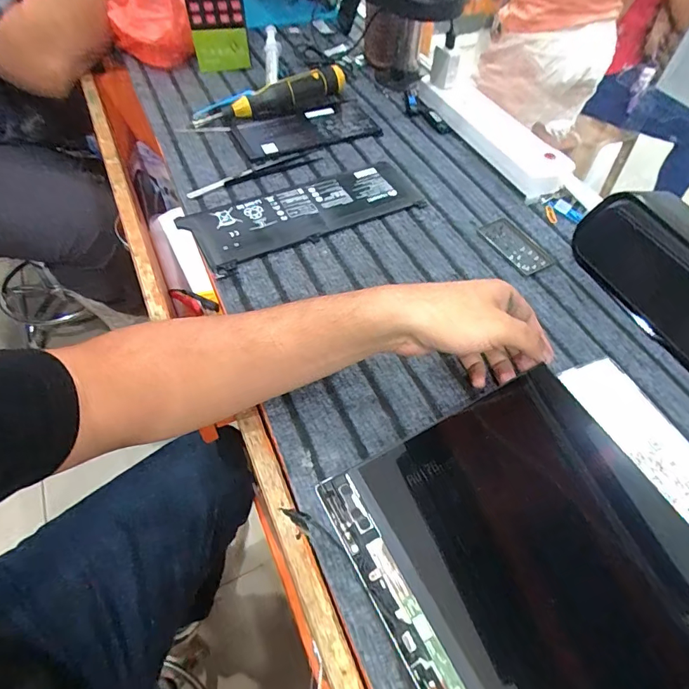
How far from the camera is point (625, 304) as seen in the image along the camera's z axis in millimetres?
454

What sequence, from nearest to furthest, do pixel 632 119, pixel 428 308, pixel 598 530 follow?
pixel 428 308
pixel 598 530
pixel 632 119

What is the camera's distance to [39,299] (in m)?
1.341

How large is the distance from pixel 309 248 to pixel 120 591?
0.412 metres

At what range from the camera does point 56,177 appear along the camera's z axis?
2.662ft

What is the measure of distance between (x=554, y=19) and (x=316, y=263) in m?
0.975

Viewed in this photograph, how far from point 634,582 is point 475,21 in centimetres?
161.4

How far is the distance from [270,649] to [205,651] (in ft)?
0.434

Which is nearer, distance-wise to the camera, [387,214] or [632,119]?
[387,214]

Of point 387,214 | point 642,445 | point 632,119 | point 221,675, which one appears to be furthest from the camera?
point 632,119

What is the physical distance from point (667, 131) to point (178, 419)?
5.371ft

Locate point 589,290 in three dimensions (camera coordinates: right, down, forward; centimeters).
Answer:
(25.1, -5.6, 45.8)

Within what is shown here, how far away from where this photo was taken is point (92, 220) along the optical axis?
0.841 m

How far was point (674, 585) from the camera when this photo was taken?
0.563 metres

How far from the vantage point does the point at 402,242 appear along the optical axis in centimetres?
48.8

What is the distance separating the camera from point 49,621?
441 mm

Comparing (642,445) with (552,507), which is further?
(552,507)

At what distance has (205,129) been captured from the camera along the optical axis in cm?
59.8

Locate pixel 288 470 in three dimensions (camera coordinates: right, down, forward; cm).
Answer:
(-4.2, 9.5, 33.7)

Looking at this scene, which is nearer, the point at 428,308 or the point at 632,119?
the point at 428,308

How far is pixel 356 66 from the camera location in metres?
0.725

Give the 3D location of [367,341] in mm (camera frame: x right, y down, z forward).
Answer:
(16, -2, 318)

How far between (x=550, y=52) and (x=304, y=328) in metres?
1.108
